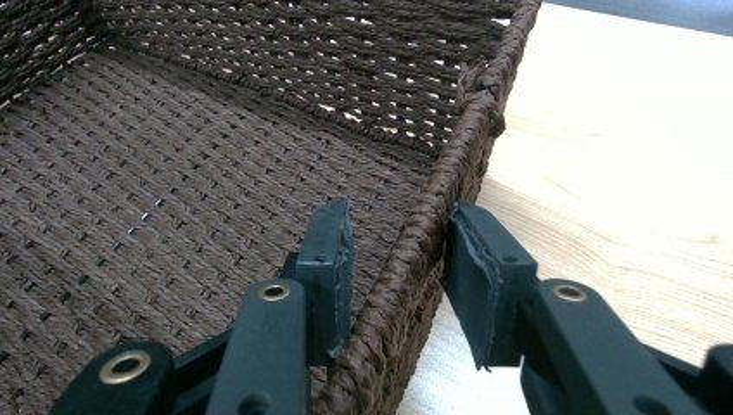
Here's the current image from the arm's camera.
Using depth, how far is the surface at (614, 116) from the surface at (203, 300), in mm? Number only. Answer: 306
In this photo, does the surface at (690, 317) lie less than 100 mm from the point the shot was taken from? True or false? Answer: false
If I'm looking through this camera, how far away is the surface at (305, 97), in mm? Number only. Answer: 267
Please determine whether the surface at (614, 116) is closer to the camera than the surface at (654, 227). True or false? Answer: false
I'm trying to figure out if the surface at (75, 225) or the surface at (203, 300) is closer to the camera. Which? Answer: surface at (203, 300)
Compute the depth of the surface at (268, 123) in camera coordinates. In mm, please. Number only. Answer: 268
